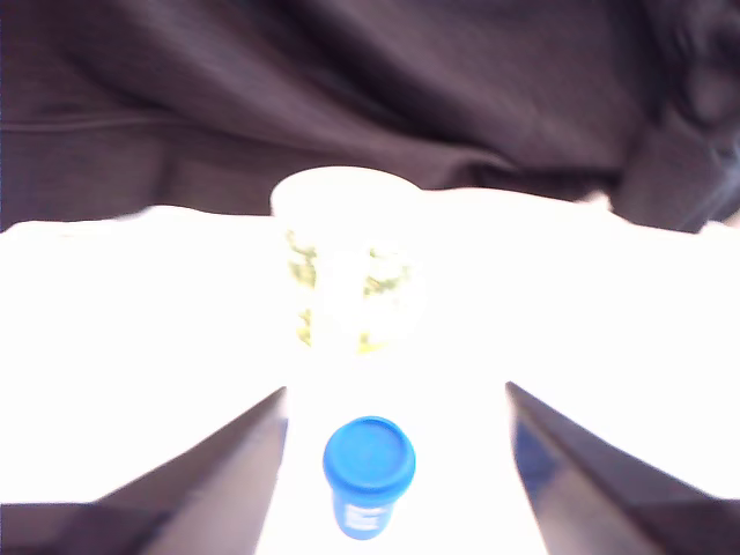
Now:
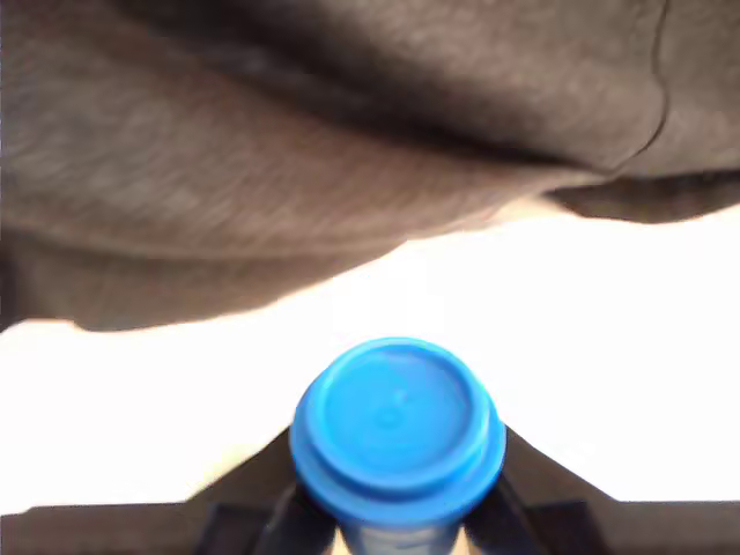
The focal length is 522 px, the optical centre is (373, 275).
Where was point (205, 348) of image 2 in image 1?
[261, 224]
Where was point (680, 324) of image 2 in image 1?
[561, 228]
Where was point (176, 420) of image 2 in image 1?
[243, 249]
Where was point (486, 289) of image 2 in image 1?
[440, 210]
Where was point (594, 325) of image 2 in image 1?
[506, 226]
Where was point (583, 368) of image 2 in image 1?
[495, 241]
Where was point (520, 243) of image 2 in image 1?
[465, 193]
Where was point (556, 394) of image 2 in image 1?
[476, 250]
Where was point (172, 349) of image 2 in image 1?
[241, 223]
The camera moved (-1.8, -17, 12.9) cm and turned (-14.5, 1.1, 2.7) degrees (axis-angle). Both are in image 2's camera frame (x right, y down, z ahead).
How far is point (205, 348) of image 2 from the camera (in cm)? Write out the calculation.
In image 1: (261, 224)
Lens distortion: small
Without the rotation = (261, 224) rotated by (14.5, -1.1, -2.7) degrees = (238, 90)
Disparity in y = 90 - 348 = -258 px
Pixels from centre = 90 - 275 = -185 px
Depth = (focal length · move down - pixels from centre · move ahead) / disparity = (522 · (-17) - (-185) · 12.9) / (-258) = (-8874 - (-2386.5)) / (-258) = -6487.5 / (-258) = 25.1 cm
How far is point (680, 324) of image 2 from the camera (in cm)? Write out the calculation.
In image 1: (561, 228)
Lens distortion: small
Without the rotation = (561, 228) rotated by (14.5, -1.1, -2.7) degrees = (555, 80)
Disparity in y = 80 - 324 = -244 px
Pixels from centre = 80 - 275 = -195 px
Depth = (focal length · move down - pixels from centre · move ahead) / disparity = (522 · (-17) - (-195) · 12.9) / (-244) = (-8874 - (-2515.5)) / (-244) = -6358.5 / (-244) = 26.1 cm
